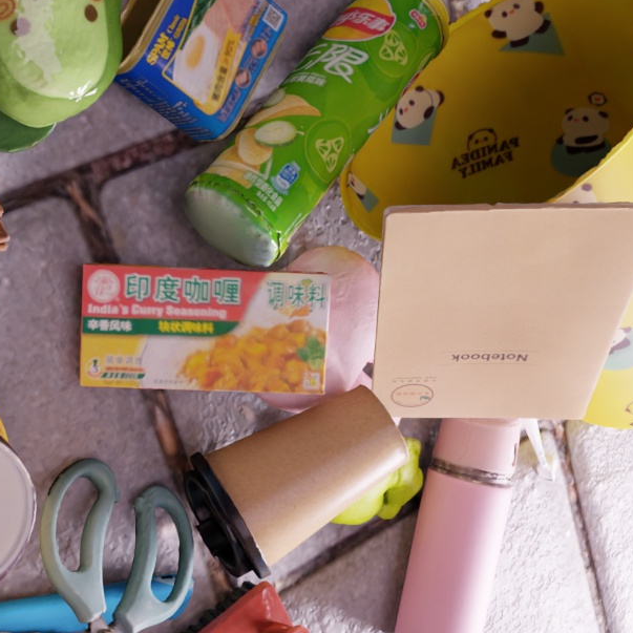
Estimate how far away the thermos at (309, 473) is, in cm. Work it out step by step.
Edges: (197, 530), (405, 443)
Physical span parallel to the image plane ≈ 14.9 cm
Span in pixels = √((405 − 197)² + (530 − 443)²) = 225 px
Focal length ≈ 960 px
Distance = focal length × physical span / span in pixels = 960 × 14.9 / 225 = 63.6 cm
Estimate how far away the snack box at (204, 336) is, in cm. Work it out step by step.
Edges: (81, 324), (328, 335)
Physical span parallel to the image plane ≈ 15.7 cm
Span in pixels = √((328 − 81)² + (335 − 324)²) = 247 px
Distance = focal length × physical span / span in pixels = 960 × 15.7 / 247 = 61.0 cm
